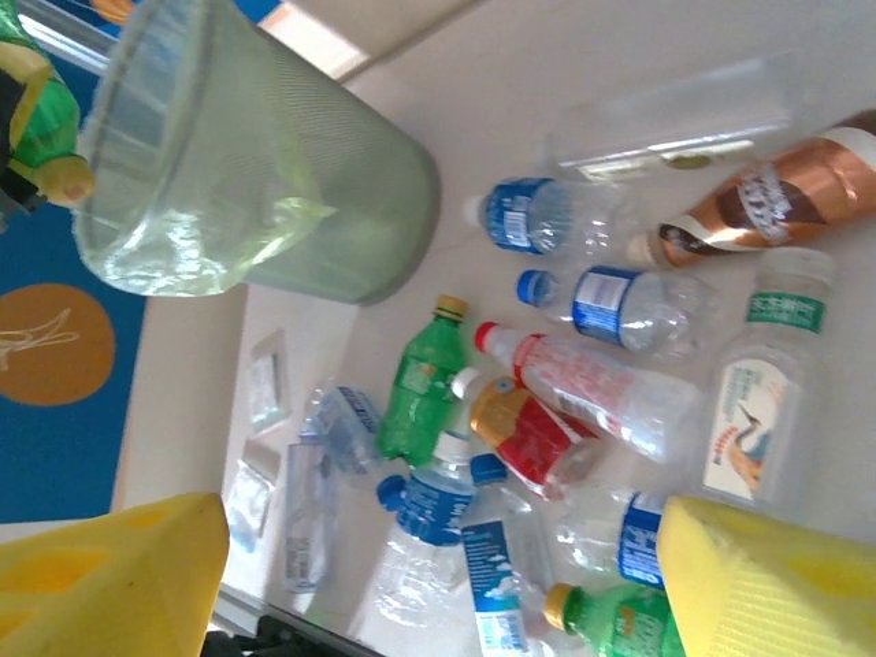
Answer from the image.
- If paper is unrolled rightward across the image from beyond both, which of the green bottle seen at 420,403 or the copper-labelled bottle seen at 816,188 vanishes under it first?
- The green bottle
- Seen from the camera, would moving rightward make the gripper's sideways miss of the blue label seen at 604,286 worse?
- No
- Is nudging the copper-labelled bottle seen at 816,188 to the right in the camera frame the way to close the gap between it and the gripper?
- No
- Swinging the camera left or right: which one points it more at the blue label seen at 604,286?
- Right
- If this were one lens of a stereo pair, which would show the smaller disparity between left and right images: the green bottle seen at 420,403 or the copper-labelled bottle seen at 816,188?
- The green bottle
